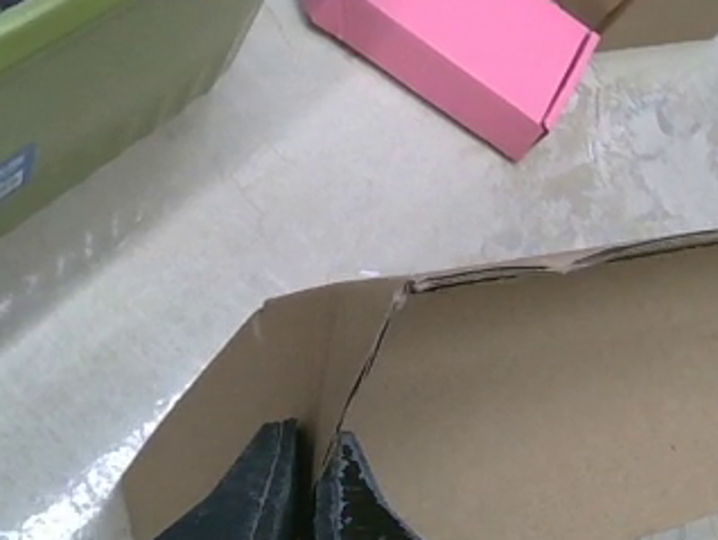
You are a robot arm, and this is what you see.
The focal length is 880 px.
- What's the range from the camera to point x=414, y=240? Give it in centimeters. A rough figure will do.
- 41 cm
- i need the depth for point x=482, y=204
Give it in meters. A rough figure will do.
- 0.43 m
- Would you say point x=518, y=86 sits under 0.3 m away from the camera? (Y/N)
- N
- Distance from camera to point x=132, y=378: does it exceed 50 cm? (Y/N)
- N
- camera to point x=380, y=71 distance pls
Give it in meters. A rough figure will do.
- 0.44 m
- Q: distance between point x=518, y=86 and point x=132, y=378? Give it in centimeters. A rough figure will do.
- 23 cm
